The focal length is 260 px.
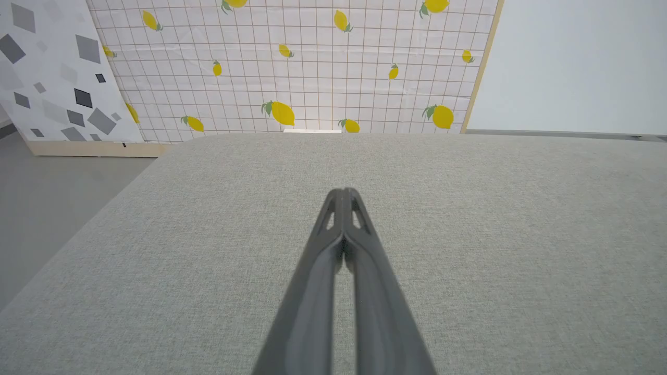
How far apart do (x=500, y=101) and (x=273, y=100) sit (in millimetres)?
880

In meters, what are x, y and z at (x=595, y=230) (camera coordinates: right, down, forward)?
(0.271, 0.054, 0.250)

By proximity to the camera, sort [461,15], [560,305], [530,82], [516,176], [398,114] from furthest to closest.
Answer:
[530,82]
[398,114]
[461,15]
[516,176]
[560,305]

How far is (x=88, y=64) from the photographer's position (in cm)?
79.1

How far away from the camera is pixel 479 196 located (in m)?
0.29

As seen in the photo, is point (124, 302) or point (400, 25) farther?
point (400, 25)

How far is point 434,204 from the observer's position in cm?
27.8

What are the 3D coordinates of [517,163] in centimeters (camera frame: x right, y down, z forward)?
(25.9, -2.0, 35.0)

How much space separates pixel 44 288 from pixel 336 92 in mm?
775

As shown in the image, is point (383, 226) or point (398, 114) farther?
point (398, 114)

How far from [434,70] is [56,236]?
1.20m

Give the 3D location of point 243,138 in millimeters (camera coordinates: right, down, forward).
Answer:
(-143, -65, 424)

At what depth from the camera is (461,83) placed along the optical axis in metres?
0.80

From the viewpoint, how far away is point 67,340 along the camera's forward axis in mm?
173

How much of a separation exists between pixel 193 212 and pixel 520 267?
32.2 cm

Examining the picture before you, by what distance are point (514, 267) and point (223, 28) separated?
864 millimetres

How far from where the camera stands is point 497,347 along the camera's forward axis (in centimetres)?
16.9

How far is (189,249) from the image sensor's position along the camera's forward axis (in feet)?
0.78

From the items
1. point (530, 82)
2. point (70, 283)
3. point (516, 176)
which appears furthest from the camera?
point (530, 82)

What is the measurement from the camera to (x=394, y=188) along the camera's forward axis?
0.988 feet

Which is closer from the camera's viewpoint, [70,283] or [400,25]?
[70,283]

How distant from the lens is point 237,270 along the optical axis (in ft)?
0.71

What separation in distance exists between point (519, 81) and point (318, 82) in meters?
0.78
